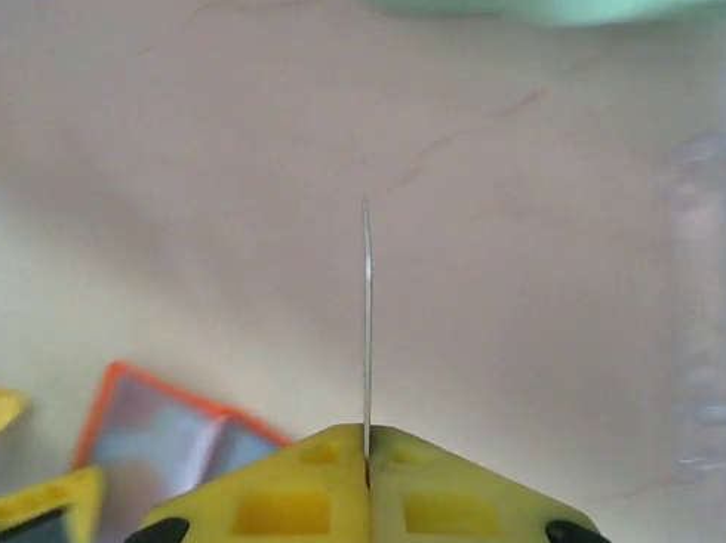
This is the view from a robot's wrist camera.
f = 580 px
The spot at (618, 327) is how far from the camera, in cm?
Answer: Approx. 23.6 cm
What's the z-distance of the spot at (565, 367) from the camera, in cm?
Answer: Approx. 24.3 cm
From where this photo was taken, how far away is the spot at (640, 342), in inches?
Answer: Approx. 9.2 in
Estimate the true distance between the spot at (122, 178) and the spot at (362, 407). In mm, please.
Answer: Approx. 191 mm
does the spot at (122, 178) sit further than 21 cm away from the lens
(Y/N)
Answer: Y
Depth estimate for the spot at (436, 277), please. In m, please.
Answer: Approx. 0.264 m
